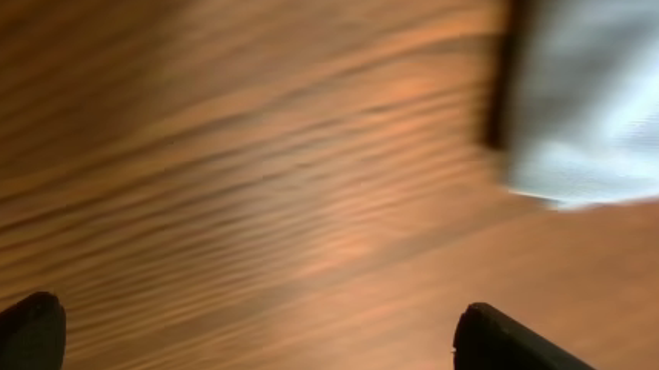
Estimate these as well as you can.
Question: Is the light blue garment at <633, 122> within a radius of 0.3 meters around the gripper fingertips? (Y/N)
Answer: Y

